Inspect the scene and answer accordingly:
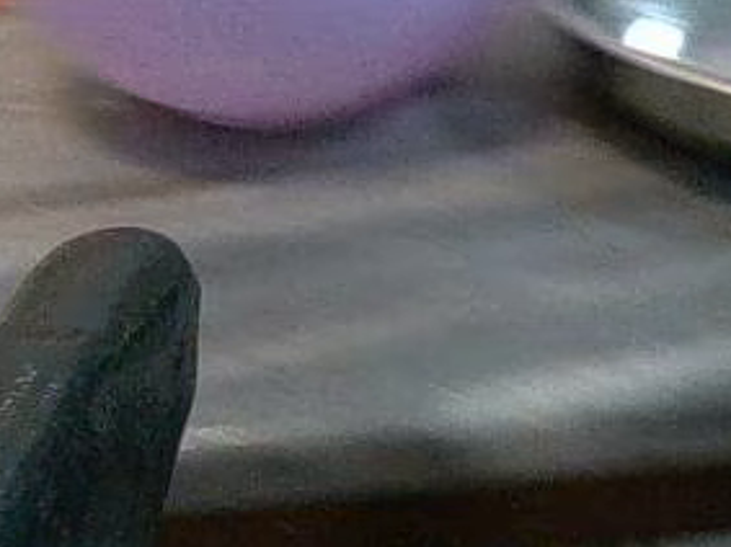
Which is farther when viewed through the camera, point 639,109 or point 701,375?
point 639,109

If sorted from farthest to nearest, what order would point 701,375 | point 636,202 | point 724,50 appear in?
point 724,50 → point 636,202 → point 701,375

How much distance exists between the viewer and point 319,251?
0.213 metres

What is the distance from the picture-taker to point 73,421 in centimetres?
7.1

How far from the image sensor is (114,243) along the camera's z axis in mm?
95

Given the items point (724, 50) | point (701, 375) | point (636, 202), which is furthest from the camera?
point (724, 50)

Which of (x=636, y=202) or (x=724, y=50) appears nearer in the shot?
(x=636, y=202)

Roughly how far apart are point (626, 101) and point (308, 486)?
114mm

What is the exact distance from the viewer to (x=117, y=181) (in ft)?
0.781

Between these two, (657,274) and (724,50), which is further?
(724,50)

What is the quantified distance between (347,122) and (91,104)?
0.066 m

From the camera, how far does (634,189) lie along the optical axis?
0.737 ft

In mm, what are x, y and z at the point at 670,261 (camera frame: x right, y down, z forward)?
(61, -2, 205)

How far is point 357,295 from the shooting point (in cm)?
20.2

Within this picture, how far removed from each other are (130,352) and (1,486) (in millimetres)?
19

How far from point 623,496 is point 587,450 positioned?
0.015 meters

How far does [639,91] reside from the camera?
222 mm

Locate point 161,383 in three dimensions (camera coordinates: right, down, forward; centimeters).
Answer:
(-1.7, 0.9, 9.0)

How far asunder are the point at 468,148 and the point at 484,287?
0.051 metres

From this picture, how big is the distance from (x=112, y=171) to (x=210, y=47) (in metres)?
0.047

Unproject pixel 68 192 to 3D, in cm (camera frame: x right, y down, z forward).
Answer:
(-6.5, -1.8, 23.5)

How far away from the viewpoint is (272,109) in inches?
8.94

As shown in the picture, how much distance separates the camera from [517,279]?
203 mm
